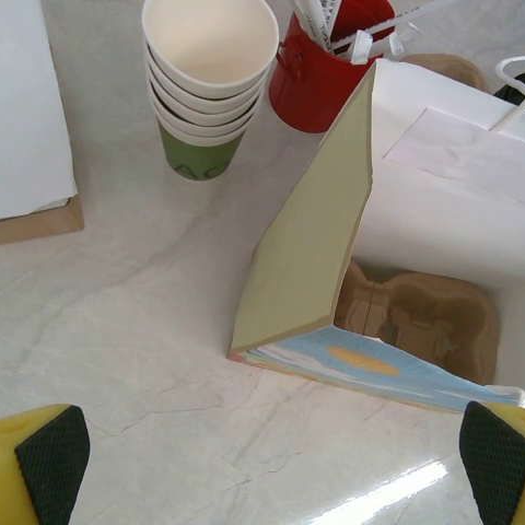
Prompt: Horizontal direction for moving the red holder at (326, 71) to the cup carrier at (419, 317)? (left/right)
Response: Right

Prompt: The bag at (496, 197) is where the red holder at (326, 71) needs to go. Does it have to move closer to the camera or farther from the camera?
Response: Closer

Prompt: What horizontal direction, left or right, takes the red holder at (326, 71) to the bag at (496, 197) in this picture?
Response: Right

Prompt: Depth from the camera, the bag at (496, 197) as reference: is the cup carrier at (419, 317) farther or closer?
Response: Farther

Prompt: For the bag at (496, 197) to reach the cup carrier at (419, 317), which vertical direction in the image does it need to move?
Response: Down

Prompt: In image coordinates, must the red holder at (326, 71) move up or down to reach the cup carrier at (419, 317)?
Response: Down

